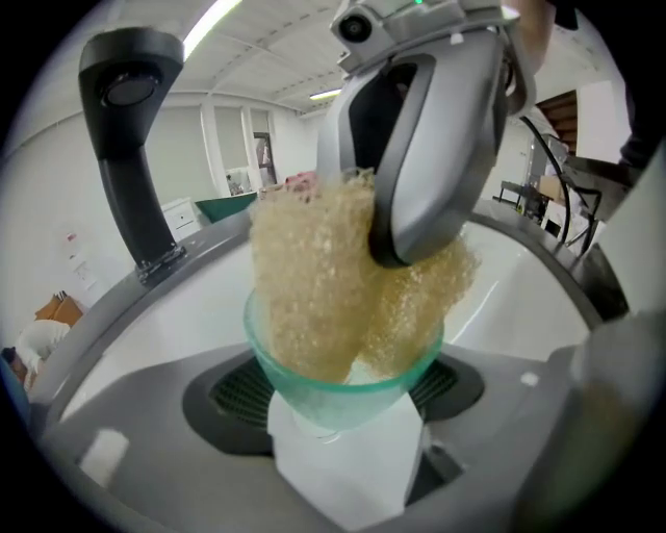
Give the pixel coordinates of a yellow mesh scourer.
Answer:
(311, 281)

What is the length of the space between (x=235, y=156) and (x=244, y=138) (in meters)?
0.509

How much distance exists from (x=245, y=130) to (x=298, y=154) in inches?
72.16

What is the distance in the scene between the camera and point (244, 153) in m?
2.864

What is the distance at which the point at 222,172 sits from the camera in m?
2.473

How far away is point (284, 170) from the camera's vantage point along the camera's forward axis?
3.965 meters

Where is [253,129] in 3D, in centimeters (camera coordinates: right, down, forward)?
(-200.1, -329.4, 284.3)

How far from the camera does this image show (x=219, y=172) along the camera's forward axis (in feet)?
7.931

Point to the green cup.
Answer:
(335, 404)

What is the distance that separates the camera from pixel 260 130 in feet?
9.935

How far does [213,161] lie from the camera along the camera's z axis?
224.8 centimetres

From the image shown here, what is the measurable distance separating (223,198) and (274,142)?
2.485 metres

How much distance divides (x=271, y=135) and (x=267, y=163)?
760 millimetres

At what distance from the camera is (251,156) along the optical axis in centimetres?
300.1

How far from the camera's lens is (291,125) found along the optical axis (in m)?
3.587

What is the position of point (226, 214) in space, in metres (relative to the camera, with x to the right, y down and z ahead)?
(-1.894, -0.861, 2.329)
